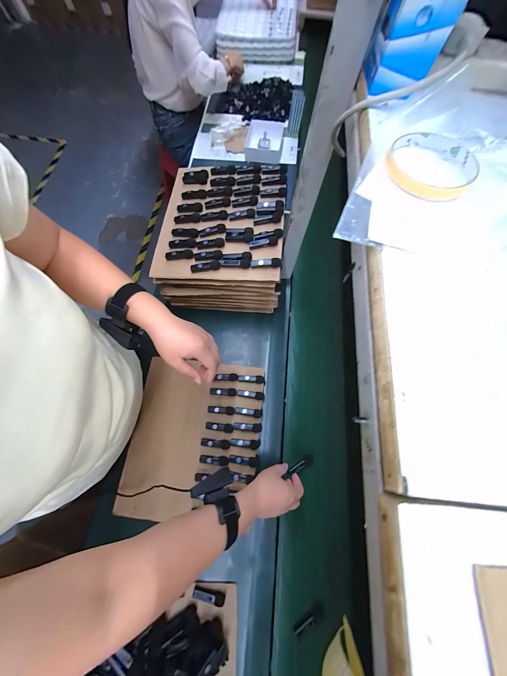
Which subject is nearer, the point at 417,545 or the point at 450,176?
the point at 417,545

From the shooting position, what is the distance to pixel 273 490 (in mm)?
404

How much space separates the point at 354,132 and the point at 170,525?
56.1 cm

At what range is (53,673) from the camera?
183 millimetres

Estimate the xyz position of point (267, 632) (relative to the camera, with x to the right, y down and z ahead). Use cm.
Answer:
(2.7, 56.7, 44.3)

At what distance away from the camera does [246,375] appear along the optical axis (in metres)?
0.578

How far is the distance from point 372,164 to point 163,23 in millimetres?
1160

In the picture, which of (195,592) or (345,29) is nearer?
(345,29)

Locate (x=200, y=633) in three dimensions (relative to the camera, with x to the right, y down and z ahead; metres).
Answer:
(-0.100, 0.556, 0.433)

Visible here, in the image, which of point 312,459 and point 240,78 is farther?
point 240,78

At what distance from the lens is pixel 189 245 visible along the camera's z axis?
540 millimetres

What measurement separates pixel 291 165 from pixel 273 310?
0.596 meters

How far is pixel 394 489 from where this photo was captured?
142 millimetres

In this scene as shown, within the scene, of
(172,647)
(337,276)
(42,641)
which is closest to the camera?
(42,641)

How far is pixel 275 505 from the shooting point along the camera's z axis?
392 mm

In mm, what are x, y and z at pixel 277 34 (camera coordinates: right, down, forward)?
(106, -1324, 1001)

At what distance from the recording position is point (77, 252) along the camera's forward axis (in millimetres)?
343

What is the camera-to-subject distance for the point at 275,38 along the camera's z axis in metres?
1.011

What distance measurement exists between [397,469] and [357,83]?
0.418 metres

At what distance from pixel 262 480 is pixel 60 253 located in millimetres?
483

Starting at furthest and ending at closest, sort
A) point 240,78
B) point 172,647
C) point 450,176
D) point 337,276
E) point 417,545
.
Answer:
1. point 240,78
2. point 337,276
3. point 172,647
4. point 450,176
5. point 417,545

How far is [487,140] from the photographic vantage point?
8.72 inches

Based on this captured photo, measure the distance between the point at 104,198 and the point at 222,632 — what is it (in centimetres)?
229.5
